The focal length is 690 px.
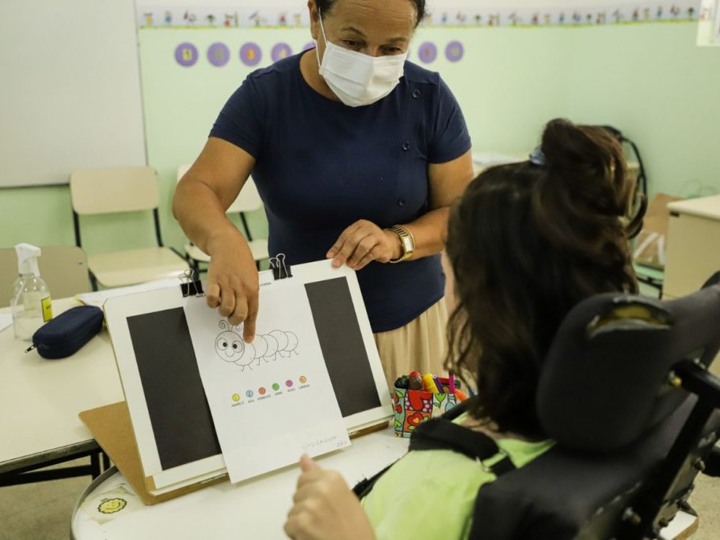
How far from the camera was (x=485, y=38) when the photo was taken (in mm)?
4004

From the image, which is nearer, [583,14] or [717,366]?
[717,366]

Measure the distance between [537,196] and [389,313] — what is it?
733mm

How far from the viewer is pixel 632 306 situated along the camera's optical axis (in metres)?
0.59

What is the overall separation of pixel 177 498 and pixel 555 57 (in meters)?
3.85

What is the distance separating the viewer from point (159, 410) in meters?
1.03

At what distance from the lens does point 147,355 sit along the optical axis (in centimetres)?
104

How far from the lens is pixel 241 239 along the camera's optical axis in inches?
45.3

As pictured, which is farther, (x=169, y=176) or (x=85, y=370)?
(x=169, y=176)

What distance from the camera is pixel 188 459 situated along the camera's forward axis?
1.03m

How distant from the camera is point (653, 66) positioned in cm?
371

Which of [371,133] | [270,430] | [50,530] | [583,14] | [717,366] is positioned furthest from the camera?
[583,14]

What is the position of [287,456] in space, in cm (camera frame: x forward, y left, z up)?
(108, 11, -29)

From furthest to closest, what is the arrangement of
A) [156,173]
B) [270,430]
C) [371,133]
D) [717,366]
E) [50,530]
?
[156,173] > [717,366] > [50,530] > [371,133] > [270,430]

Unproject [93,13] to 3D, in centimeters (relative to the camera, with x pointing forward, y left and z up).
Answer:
(313, 122, 118)

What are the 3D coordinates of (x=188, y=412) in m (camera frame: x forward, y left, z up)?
(1.05, 0.26, -0.22)

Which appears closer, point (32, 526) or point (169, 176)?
point (32, 526)

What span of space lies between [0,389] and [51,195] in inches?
84.7

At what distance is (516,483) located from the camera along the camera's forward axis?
0.66m

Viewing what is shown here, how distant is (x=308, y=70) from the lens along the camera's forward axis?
136 centimetres

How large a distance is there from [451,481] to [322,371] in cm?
48

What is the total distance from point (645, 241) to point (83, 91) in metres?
2.79

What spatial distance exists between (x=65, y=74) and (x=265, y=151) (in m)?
2.23
